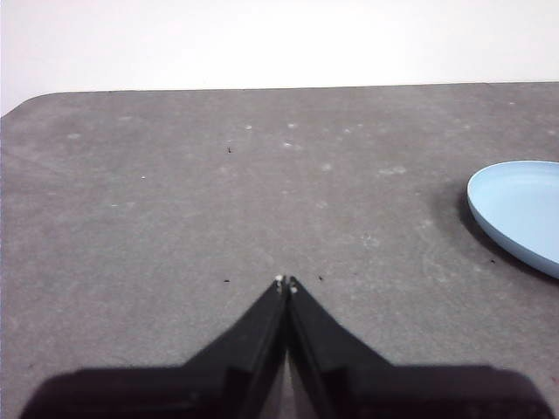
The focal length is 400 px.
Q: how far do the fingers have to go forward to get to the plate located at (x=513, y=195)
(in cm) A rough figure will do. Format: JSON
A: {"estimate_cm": 27}
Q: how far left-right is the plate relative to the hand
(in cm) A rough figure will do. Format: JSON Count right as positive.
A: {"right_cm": 23}
